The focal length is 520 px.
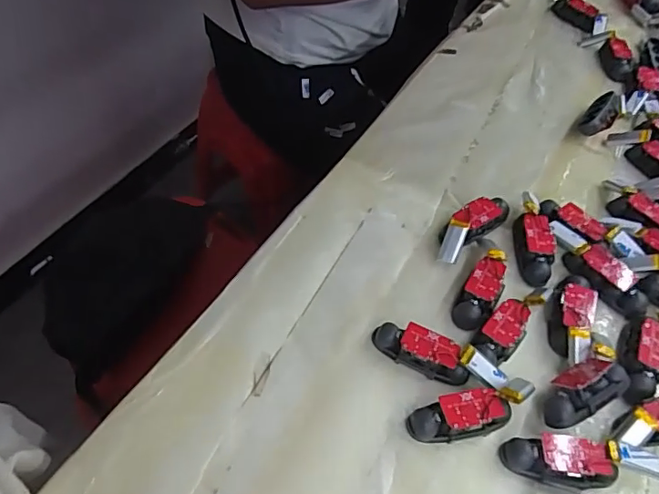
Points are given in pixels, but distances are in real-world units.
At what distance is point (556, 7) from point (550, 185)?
0.304 meters

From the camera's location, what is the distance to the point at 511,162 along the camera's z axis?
46.9 centimetres

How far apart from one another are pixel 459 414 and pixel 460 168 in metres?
0.231

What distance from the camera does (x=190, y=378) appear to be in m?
0.317

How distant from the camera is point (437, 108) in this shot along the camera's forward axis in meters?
0.502

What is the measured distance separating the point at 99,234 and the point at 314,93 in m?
0.367

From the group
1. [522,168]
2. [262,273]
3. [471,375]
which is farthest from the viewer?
[522,168]

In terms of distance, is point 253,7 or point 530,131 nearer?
point 530,131

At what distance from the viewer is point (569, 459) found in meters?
0.293

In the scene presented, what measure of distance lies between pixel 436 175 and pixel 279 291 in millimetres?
176

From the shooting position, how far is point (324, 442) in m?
0.305

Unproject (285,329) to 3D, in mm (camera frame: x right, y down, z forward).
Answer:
(-30, 56, 348)

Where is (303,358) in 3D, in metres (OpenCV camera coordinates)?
(-0.017, 0.073, 0.338)

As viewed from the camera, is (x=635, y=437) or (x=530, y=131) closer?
(x=635, y=437)

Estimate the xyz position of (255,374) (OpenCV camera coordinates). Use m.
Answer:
(-0.047, 0.081, 0.326)

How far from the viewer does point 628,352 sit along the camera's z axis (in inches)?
13.87

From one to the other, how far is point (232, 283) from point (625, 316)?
0.278 meters

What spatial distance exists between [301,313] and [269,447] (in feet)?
0.306

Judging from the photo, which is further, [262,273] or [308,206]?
[308,206]

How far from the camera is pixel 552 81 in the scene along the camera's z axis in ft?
1.809

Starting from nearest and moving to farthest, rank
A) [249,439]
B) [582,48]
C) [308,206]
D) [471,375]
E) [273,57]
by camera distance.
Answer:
[249,439]
[471,375]
[308,206]
[582,48]
[273,57]

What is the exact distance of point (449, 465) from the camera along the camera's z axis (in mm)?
305

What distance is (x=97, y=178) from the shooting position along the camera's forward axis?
1149 mm
